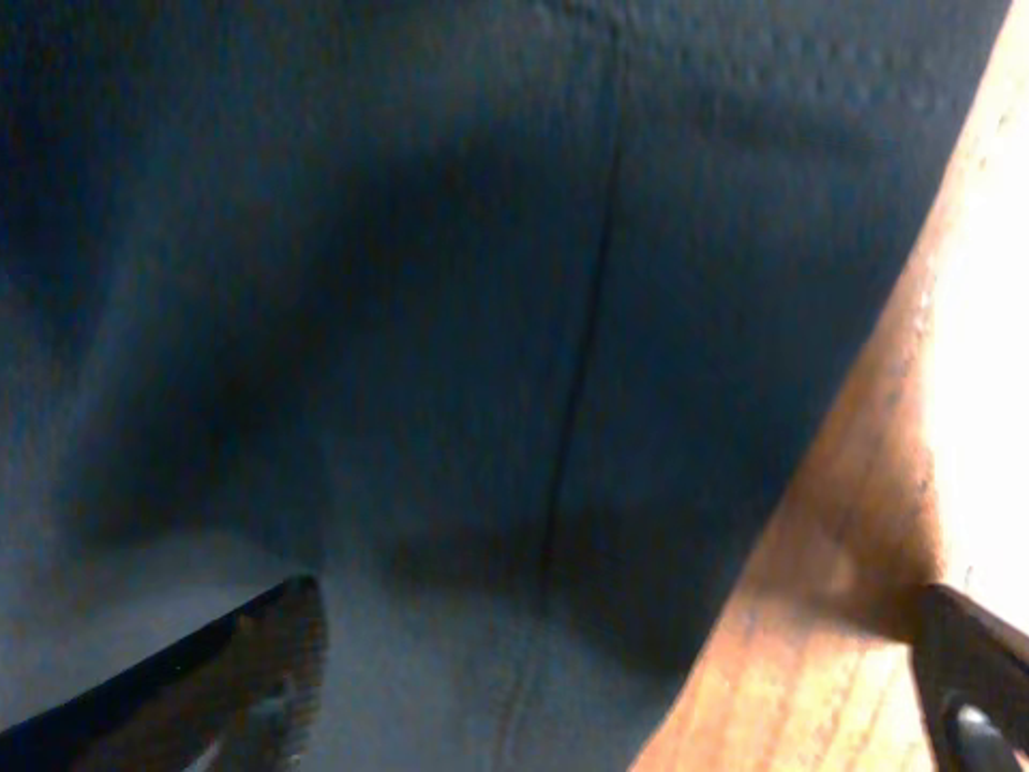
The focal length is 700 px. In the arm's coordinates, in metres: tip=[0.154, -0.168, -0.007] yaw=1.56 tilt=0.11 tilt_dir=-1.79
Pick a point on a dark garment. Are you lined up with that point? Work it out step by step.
Dark garment: pixel (419, 269)
Spot straight below the gripper: (623, 606)
Error right in the image ≈ -0.025 m
Error up in the image ≈ 0.050 m
Image right, in the arm's axes = (cos(yaw), sin(yaw)) = (cos(1.56), sin(1.56)) = (0.011, 1.000)
Image up, in the arm's axes = (-sin(yaw), cos(yaw)) = (-1.000, 0.011)
Move = error right × image right + error up × image up = -0.025 × (0.011, 1.000) + 0.050 × (-1.000, 0.011) = (-0.050, -0.024) m
Goal = tip + move = (0.154, -0.168) + (-0.050, -0.024) = (0.104, -0.192) m
Length of the move = √((-0.050)² + (-0.024)²) = 0.055 m
Lined up (within 0.02 m)? 0.055 ≥ 0.02, so no
